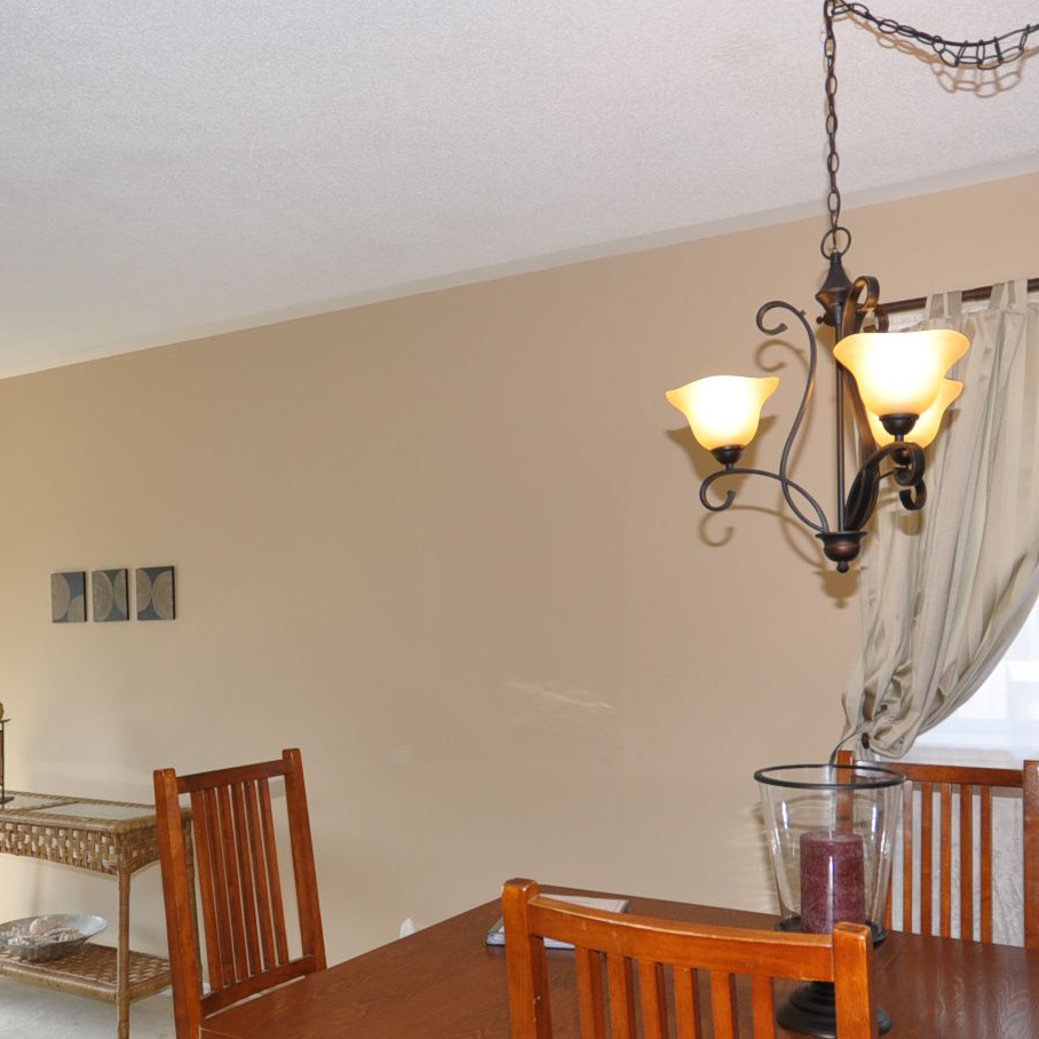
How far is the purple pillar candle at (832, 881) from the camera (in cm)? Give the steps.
Opposite edges: (823, 829), (827, 932)
Actual span ≈ 16.1 cm
Apparent span = sqrt((827 - 823)^2 + (932 - 829)^2) = 103 px
Focal length ≈ 1130 px
Depth = focal length * actual span / apparent span = 1130 * 16.1 / 103 = 176.6 cm
